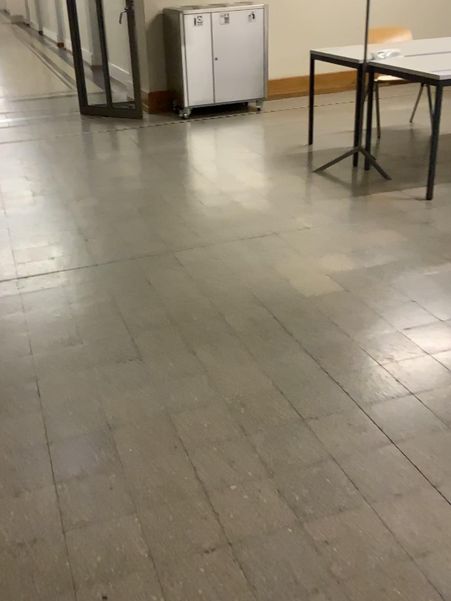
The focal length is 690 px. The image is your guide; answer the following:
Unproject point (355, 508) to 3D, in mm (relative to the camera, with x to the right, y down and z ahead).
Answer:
(348, 558, 1889)

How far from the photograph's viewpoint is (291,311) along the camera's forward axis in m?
2.92

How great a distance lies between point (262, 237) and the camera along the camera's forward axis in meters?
3.71

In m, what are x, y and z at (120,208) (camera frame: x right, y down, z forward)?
(-0.66, -0.58, 4.27)

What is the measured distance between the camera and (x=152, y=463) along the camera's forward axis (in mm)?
2082

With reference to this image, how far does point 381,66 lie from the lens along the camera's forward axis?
4232mm

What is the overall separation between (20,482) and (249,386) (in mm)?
838

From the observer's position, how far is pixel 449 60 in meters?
4.22

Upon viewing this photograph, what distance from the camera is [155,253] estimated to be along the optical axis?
3.58 metres

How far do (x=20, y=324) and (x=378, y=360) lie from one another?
1.49 m

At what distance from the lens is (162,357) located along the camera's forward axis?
8.68 feet

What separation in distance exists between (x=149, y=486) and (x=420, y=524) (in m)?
0.74

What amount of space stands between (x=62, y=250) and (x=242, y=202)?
1203 mm

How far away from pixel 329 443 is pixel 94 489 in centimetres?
72

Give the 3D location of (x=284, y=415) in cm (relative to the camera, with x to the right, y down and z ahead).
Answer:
(19, 37, 228)

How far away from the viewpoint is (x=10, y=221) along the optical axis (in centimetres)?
417

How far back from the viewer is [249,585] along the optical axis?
65.9 inches
